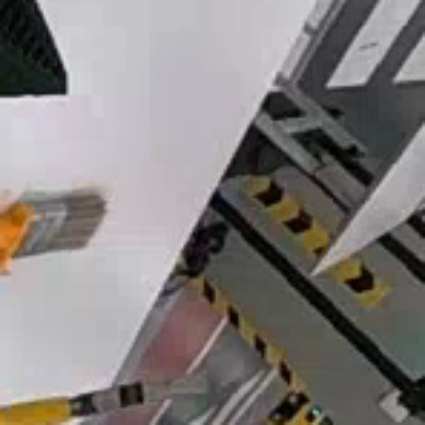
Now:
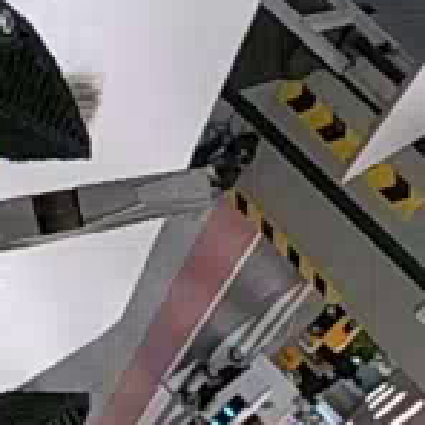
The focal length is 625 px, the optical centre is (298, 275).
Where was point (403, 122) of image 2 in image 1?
[370, 219]
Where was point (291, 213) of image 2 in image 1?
[261, 304]
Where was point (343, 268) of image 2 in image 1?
[308, 357]
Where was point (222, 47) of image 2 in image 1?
[217, 162]
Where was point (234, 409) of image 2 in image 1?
out of view
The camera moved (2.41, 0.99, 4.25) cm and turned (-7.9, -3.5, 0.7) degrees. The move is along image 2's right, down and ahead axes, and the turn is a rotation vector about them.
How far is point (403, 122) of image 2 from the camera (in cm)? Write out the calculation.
In image 1: (370, 219)
Lens distortion: small
Corrected for the turn = (370, 219) rotated by (7.9, 3.5, -0.7) degrees = (410, 128)
Shift in x = 410 - 403 = 7 px, too small to triangulate
Depth by eye ~ 137.1 cm
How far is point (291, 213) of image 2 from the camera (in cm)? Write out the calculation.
In image 1: (261, 304)
Lens distortion: small
Corrected for the turn = (261, 304) rotated by (7.9, 3.5, -0.7) degrees = (299, 218)
Shift in x = 299 - 291 = 8 px, too small to triangulate
Depth by eye ~ 294.0 cm
